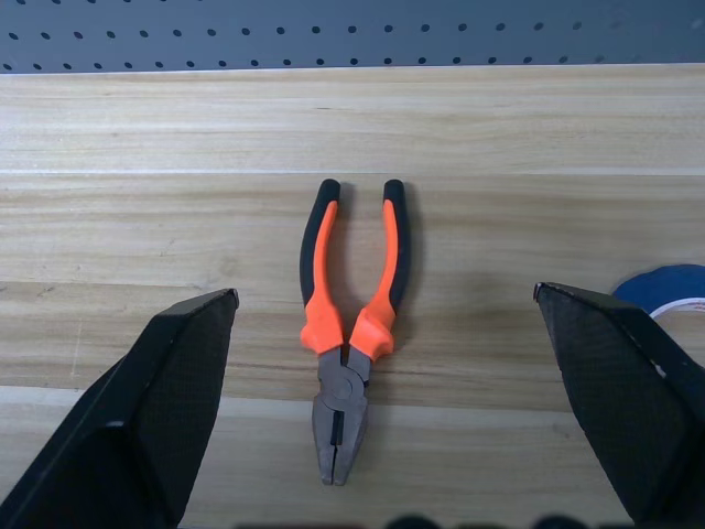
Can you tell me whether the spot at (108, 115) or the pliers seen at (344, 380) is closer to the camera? The pliers seen at (344, 380)
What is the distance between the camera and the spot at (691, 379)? 6.2 cm
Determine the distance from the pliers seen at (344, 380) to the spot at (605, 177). 17.3 cm
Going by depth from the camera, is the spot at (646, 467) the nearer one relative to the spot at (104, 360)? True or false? True
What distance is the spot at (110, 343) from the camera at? 19.3 cm
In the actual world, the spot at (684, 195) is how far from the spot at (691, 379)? 20.3 cm
